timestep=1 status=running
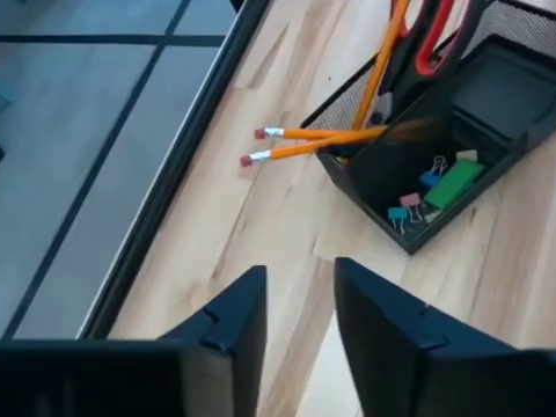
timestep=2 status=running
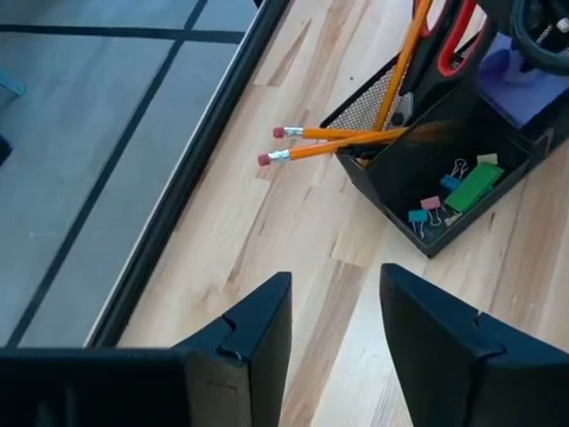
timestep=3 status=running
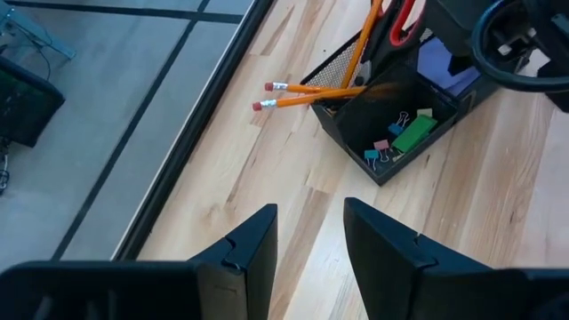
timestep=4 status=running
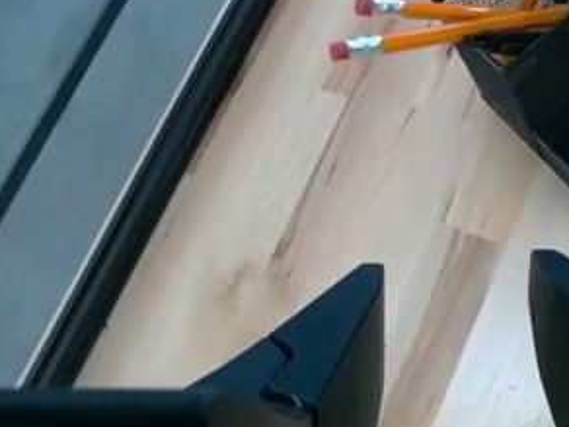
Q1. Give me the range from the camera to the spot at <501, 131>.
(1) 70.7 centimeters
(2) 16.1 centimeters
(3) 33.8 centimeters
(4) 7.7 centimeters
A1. 3

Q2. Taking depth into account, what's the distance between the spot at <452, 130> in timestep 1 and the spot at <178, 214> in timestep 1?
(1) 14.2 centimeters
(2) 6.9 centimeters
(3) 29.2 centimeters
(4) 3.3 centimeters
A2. 3

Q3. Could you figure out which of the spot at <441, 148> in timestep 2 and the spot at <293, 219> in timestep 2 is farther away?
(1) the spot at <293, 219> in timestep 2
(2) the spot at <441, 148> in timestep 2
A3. 1

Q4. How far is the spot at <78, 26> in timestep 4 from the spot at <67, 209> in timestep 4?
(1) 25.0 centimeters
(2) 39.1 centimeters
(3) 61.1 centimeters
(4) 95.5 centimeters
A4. 3

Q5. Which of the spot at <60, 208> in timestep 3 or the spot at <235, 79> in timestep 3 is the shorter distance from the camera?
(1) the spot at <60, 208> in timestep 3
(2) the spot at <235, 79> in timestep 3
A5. 2

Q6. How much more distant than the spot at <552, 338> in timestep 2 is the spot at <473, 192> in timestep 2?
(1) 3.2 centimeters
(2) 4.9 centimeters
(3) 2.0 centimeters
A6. 2

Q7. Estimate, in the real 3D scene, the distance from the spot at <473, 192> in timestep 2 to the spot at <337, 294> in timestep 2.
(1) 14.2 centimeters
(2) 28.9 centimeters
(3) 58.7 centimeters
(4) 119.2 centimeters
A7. 1

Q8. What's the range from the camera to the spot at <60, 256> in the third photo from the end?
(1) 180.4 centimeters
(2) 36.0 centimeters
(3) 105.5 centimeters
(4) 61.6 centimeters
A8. 1

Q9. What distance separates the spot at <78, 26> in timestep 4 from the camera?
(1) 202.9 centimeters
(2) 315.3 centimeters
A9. 1

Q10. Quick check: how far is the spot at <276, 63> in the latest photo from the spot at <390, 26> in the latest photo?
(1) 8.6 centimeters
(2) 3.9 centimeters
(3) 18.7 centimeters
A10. 1

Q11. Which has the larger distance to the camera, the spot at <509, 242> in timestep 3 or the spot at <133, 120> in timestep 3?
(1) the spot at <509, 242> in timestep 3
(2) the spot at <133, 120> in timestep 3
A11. 2

